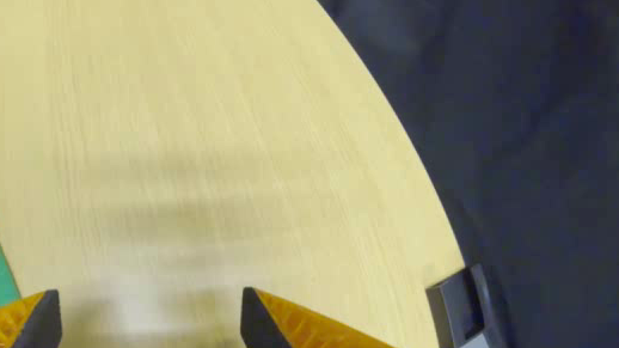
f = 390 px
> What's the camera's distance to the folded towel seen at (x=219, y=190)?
Not in view.
> Is the wooden table seen at (x=187, y=146) less than 16 centimeters from the camera? Write 1 for yes and 0 for no.
0
> How far does the camera sit from the spot at (x=270, y=237)?
27.0 centimeters.
